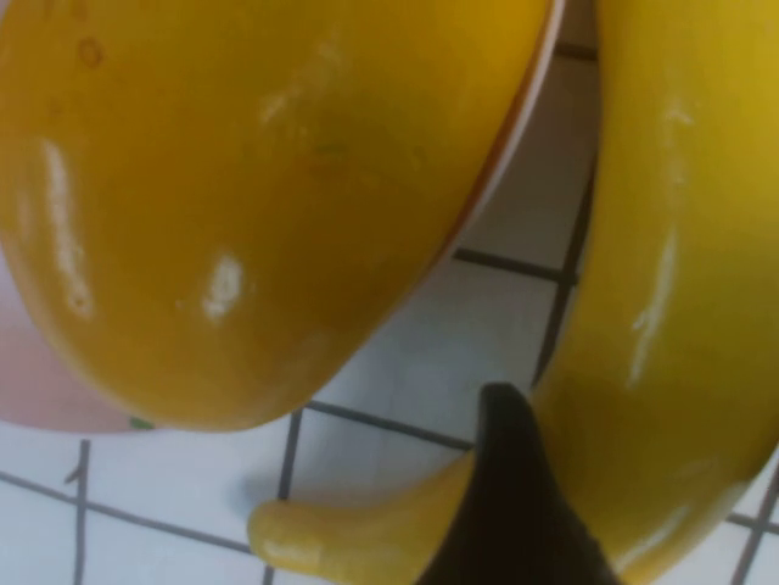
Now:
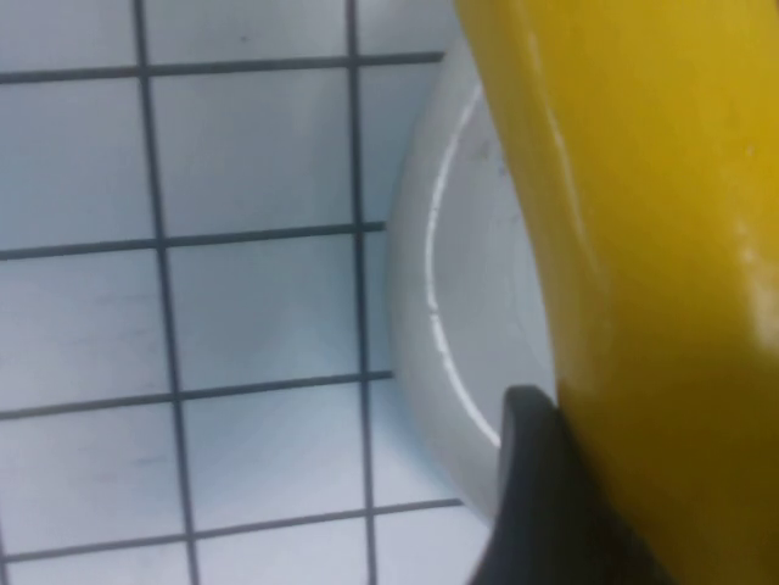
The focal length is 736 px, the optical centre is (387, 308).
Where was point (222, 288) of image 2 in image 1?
out of view
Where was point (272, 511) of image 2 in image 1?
out of view
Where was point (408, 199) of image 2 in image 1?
out of view
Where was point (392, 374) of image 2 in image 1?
out of view
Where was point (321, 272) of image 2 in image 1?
out of view
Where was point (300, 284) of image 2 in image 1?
out of view
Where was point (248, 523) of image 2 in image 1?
out of view
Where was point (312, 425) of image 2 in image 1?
out of view
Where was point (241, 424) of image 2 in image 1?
out of view
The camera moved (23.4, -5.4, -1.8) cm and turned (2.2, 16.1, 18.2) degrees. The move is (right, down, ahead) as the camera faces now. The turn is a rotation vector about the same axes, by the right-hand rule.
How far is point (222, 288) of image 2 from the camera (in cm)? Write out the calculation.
Match in image 1: out of view, so can't triangulate
Estimated depth ≈ 18.6 cm
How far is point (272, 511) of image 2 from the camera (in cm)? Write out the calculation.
Match in image 1: out of view, so can't triangulate
Estimated depth ≈ 20.0 cm
